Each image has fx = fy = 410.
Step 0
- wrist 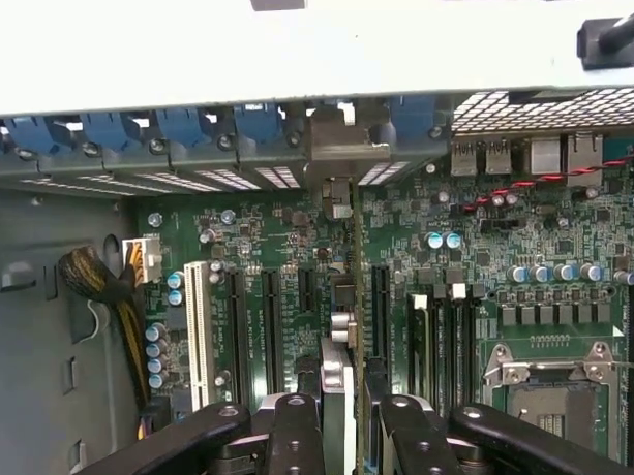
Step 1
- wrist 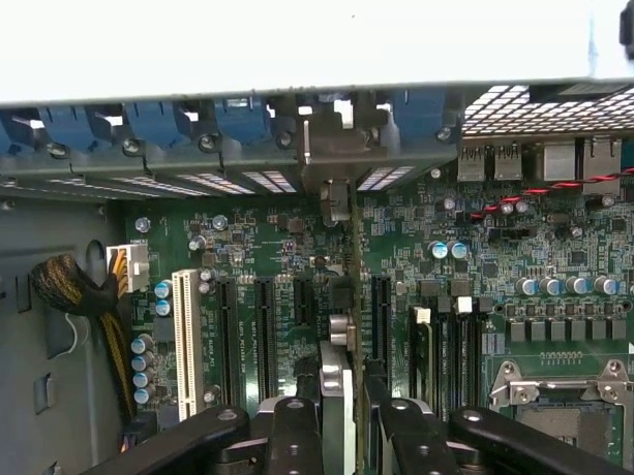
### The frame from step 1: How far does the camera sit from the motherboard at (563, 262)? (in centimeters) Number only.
21

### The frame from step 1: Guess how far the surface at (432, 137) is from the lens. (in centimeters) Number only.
11

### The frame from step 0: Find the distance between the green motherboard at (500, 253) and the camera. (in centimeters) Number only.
23

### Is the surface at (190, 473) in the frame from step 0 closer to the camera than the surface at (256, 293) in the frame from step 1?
Yep.

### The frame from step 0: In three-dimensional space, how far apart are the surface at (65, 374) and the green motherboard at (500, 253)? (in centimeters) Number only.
22

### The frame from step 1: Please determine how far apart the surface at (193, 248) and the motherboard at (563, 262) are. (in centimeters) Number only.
19

